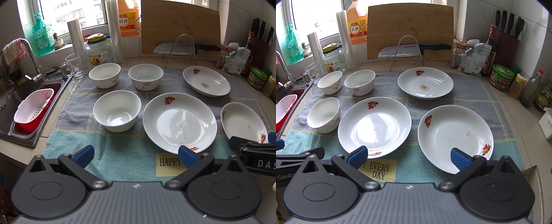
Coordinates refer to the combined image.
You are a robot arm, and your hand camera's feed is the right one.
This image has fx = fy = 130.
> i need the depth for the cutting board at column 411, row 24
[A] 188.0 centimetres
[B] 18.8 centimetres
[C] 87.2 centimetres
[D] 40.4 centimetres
D
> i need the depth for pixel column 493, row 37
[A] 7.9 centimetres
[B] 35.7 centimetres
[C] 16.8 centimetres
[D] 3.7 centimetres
B
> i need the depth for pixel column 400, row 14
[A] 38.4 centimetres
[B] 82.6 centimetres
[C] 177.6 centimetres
A
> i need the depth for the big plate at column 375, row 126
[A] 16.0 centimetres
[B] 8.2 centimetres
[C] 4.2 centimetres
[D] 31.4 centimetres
D
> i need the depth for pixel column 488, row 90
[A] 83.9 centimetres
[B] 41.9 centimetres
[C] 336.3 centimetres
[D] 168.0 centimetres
B
